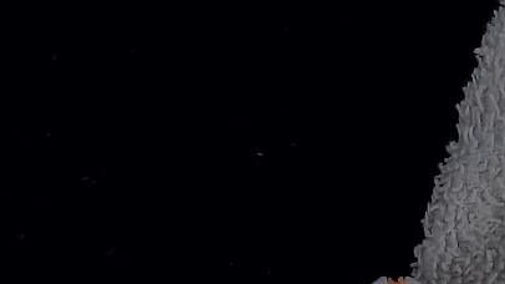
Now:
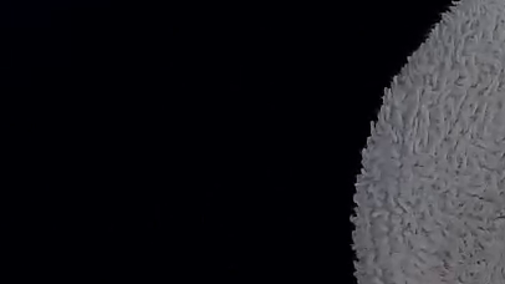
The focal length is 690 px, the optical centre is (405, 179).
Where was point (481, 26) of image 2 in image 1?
moved
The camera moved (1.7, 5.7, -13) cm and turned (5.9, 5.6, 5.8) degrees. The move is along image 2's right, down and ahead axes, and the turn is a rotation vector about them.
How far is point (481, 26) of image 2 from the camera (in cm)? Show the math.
Same point in image 1: it moved, so can't triangulate
Estimated depth ≈ 15.8 cm
